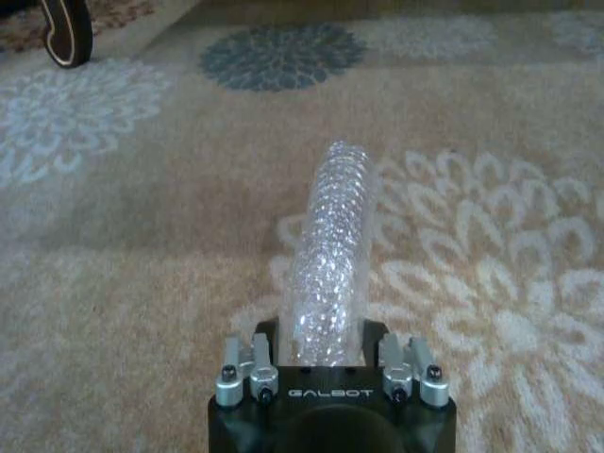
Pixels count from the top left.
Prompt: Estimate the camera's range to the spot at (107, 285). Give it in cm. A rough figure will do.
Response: 29 cm

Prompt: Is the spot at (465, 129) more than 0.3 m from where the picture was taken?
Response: yes

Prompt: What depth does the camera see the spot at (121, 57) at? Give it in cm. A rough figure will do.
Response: 71 cm

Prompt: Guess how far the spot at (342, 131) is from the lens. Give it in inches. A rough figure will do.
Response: 17 in

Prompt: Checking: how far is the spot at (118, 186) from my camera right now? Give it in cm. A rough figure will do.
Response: 39 cm

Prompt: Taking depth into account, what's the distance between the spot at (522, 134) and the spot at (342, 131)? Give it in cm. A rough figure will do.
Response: 24 cm

